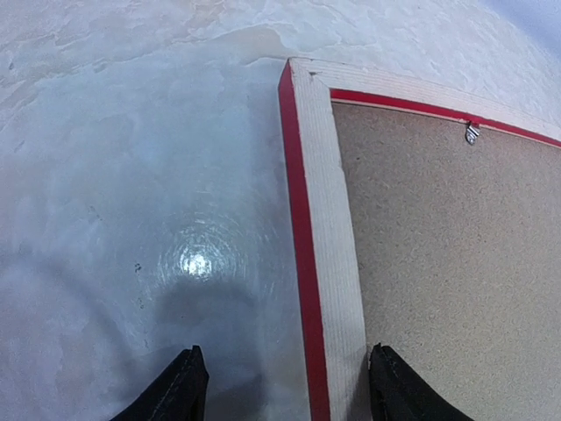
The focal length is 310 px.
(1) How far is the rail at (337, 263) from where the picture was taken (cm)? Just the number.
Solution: 10.0
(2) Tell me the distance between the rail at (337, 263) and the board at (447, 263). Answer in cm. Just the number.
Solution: 6.4
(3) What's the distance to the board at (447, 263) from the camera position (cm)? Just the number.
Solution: 12.7
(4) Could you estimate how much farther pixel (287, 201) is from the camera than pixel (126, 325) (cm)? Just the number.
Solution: 2.8
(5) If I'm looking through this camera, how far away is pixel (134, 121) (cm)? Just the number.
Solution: 11.6
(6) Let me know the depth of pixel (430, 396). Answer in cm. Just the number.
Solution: 6.0
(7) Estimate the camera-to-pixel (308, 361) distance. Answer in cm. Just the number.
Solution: 10.3
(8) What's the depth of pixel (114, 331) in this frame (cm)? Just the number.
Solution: 9.3
